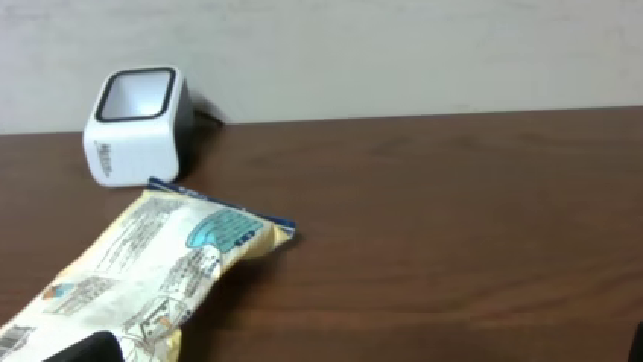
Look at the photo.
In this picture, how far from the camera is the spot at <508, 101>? 59.4 centimetres
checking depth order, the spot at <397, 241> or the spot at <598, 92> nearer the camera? the spot at <397, 241>
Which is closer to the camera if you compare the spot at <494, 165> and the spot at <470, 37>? the spot at <494, 165>
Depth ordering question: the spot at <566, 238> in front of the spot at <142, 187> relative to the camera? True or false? true
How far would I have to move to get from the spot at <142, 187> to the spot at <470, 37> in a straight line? 39.6 centimetres
